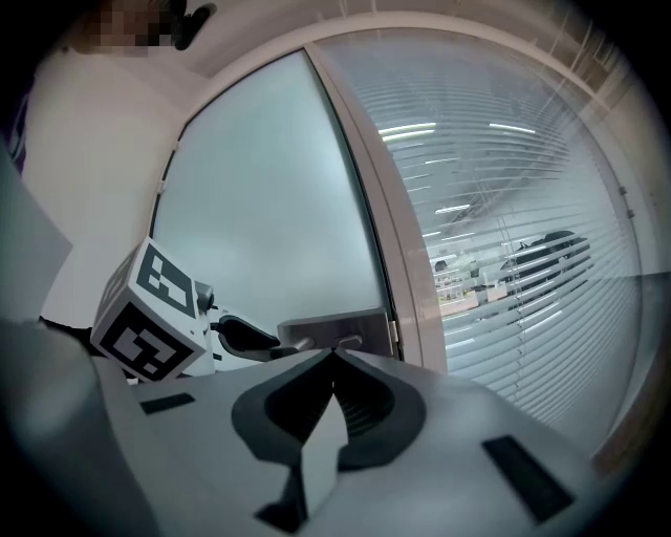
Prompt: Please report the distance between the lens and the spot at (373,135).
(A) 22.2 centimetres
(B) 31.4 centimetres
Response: A

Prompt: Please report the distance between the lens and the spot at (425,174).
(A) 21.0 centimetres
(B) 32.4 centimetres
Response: A

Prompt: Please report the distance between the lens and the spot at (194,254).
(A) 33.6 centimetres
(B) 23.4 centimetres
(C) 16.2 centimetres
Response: A

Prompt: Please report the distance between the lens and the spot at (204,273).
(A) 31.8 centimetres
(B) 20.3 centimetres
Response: A

